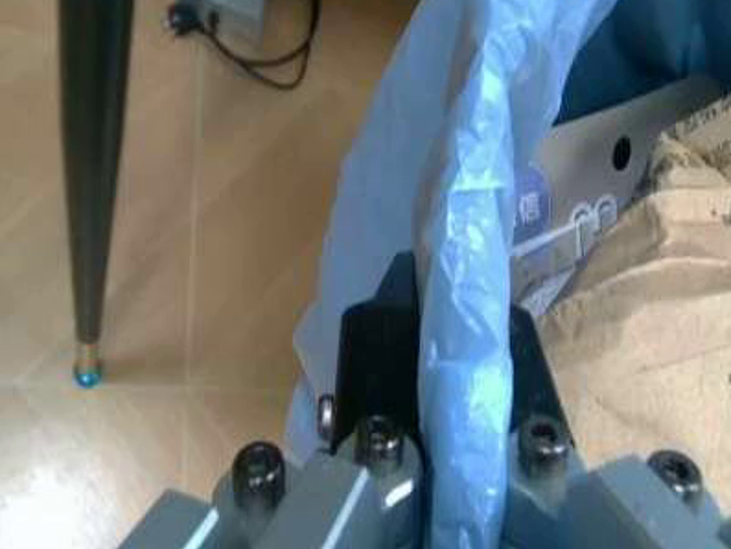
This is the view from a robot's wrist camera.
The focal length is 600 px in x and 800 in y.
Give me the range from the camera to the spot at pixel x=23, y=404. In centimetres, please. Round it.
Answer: 73 centimetres
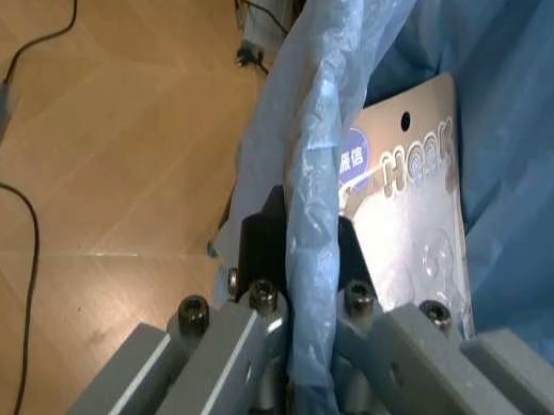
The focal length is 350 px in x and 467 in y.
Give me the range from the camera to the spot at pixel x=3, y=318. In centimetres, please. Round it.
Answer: 67 centimetres
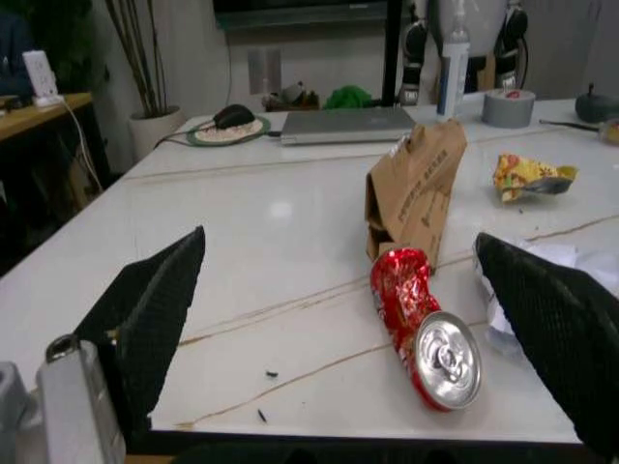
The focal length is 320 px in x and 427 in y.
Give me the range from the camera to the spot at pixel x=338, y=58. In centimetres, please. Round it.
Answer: 242 centimetres
